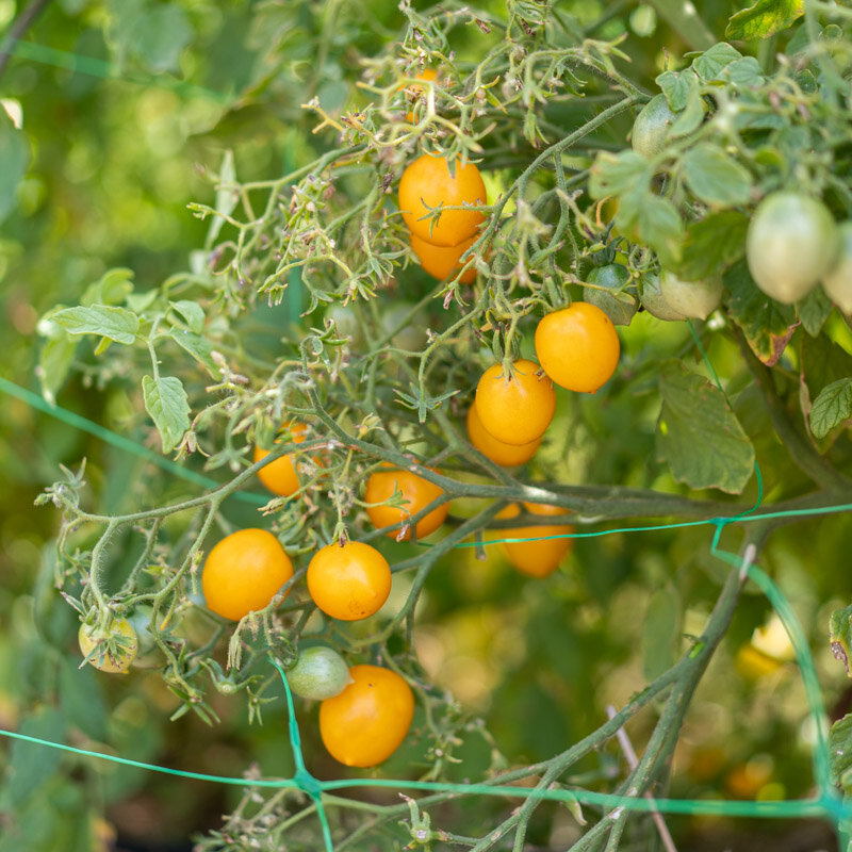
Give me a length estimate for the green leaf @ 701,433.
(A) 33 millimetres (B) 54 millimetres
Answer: B
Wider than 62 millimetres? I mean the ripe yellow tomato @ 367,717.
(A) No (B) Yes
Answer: A
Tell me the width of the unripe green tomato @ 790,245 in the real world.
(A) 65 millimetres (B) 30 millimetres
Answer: B
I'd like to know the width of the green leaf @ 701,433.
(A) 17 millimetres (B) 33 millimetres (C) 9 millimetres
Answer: B
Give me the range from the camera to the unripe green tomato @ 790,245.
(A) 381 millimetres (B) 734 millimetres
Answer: A
